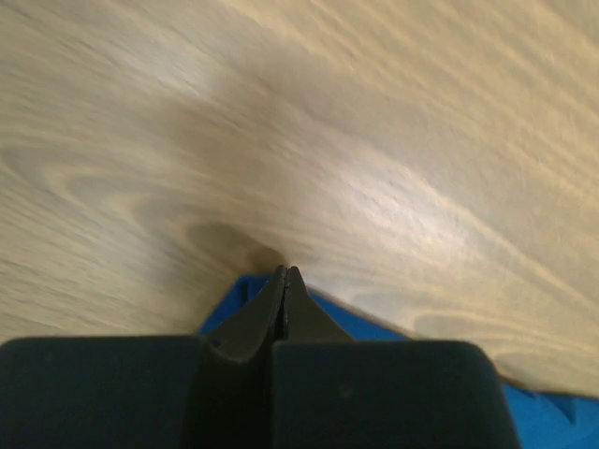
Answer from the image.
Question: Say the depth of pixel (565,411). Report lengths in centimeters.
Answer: 20.6 centimetres

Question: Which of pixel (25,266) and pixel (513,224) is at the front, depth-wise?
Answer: pixel (25,266)

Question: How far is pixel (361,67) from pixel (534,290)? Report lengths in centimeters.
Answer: 14.2 centimetres

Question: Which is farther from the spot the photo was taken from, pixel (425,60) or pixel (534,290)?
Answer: pixel (534,290)

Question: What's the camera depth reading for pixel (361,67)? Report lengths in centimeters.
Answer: 13.9 centimetres

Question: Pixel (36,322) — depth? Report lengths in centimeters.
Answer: 14.0 centimetres

